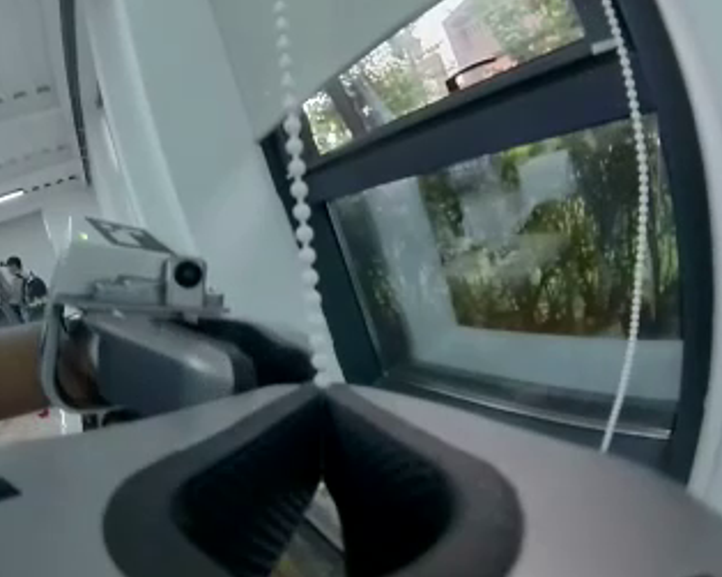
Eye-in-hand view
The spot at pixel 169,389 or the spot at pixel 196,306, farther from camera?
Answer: spot at pixel 196,306
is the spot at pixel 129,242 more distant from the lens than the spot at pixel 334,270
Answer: no
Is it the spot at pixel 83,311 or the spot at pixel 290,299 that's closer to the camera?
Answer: spot at pixel 83,311
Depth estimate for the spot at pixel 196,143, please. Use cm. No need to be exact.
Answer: 67
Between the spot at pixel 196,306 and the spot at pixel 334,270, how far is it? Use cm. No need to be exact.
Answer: 73
